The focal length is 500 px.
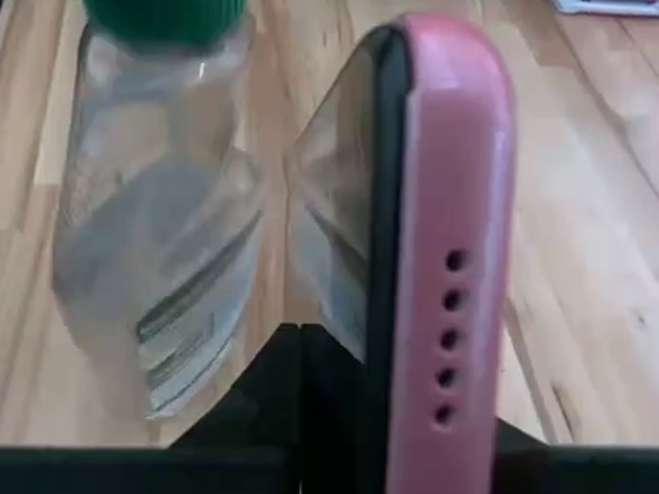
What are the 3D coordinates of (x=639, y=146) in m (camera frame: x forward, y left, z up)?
(0.473, -0.270, 0.088)

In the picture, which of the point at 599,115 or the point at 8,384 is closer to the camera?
the point at 8,384

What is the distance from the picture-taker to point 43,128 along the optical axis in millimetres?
341

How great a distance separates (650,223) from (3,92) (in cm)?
51.1

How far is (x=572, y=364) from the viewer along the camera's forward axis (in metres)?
0.336

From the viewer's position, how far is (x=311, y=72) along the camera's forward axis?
43.5 cm

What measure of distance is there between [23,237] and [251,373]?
0.282 m

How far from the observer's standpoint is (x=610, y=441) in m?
0.313

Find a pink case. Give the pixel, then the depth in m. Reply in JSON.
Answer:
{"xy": [443, 207], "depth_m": 0.049}

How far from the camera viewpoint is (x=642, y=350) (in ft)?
1.164

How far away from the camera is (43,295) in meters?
0.277

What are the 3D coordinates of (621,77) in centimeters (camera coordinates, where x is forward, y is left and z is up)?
(52.8, -28.4, 16.6)

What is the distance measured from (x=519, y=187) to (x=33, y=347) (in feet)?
1.195

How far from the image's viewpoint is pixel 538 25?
0.549 meters

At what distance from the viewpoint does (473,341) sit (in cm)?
5.0

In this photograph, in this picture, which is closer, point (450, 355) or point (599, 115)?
point (450, 355)

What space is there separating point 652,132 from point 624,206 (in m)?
0.109

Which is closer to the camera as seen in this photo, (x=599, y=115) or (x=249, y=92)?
(x=249, y=92)
